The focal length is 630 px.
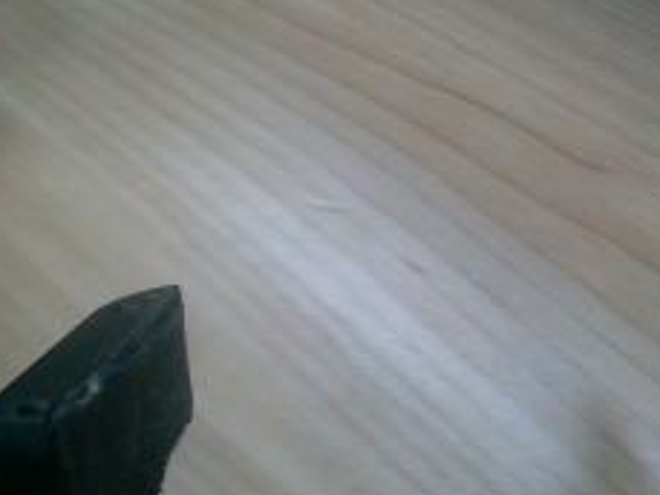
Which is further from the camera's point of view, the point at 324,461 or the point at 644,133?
the point at 644,133

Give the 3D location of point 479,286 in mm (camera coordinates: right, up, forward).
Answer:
(32, -8, 133)

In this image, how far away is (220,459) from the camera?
12.2 cm

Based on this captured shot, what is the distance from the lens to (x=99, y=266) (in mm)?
147

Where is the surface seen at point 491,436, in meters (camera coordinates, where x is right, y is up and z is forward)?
(0.031, -0.036, 0.117)

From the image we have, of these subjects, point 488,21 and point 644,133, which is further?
point 488,21

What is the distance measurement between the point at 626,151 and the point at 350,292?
75mm

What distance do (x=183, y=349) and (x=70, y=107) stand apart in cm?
10.7

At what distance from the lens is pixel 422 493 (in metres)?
0.113

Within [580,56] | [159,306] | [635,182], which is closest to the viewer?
[159,306]

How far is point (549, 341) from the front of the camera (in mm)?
125

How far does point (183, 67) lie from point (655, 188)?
0.409 ft

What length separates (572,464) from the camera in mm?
112

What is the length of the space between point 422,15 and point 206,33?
0.060 metres

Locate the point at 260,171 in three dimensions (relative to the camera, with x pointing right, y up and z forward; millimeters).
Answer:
(-16, 18, 155)

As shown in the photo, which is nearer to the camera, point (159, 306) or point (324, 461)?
point (159, 306)

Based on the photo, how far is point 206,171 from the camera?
0.515ft

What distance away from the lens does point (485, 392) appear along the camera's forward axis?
0.397ft

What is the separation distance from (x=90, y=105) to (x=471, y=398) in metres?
0.124

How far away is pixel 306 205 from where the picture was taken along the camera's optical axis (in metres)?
0.148

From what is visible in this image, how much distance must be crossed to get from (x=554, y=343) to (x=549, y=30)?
0.090 meters

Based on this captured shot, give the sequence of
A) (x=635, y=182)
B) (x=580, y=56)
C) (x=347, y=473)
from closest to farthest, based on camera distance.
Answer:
(x=347, y=473) < (x=635, y=182) < (x=580, y=56)

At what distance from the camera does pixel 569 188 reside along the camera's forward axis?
0.465 ft
